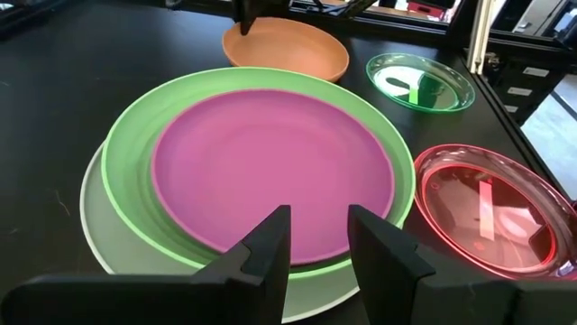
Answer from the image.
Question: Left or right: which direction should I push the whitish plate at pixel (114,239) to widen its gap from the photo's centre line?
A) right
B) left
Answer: B)

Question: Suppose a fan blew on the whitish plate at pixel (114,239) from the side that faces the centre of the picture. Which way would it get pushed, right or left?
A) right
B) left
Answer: B)

